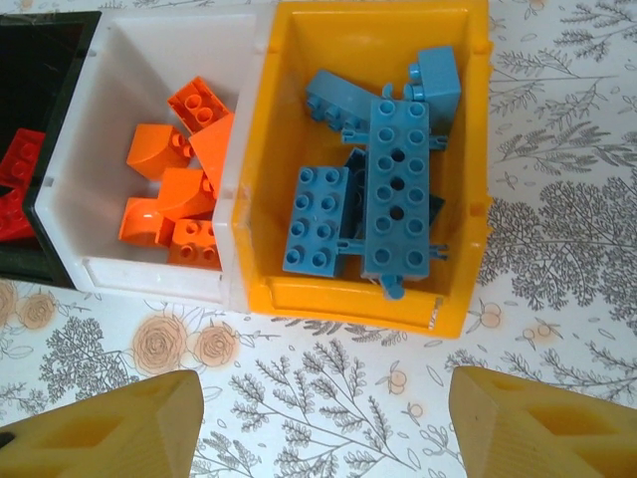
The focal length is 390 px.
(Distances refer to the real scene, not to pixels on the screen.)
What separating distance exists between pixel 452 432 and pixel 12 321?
321 mm

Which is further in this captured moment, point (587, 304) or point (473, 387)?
point (587, 304)

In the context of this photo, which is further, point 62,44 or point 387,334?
point 62,44

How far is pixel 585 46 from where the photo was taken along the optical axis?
0.896ft

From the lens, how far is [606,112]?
0.26 m

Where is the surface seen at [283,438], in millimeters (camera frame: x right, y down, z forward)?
(-23, 122, 236)

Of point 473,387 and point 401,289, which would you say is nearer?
point 473,387

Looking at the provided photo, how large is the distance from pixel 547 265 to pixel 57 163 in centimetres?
30.1

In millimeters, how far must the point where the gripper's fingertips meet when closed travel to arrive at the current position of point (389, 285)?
106

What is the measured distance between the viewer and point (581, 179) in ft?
0.81

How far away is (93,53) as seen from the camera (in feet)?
0.80

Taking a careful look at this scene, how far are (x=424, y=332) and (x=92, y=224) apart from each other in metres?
0.21

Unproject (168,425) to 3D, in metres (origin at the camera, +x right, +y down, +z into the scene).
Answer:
(-0.030, 0.037, 0.076)

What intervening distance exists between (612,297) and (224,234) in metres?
0.23

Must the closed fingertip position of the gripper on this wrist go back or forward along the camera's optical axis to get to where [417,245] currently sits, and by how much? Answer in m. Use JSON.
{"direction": "forward", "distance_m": 0.097}

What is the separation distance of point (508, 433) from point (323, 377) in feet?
0.60

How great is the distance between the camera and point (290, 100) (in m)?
0.24

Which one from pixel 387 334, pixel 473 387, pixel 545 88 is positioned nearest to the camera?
pixel 473 387

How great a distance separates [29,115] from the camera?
0.33 m

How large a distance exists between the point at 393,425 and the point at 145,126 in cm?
25.8

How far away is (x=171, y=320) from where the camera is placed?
0.27m

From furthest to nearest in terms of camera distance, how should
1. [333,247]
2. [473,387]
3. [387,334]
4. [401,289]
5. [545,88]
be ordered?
[545,88], [387,334], [333,247], [401,289], [473,387]

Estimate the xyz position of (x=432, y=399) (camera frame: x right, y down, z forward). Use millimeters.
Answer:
(65, 95, 228)

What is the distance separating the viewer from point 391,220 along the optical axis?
191mm

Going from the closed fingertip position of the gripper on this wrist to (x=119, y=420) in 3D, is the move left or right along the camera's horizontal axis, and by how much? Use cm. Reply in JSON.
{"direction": "left", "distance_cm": 3.7}

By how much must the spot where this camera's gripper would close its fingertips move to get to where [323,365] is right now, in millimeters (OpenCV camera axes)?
(0, 44, 150)

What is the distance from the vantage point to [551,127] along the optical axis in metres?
0.26
